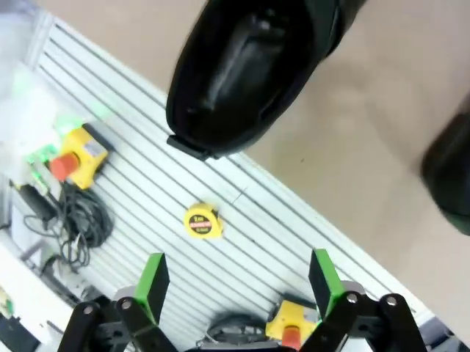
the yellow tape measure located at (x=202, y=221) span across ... 6cm
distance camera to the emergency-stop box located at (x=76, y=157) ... 38cm
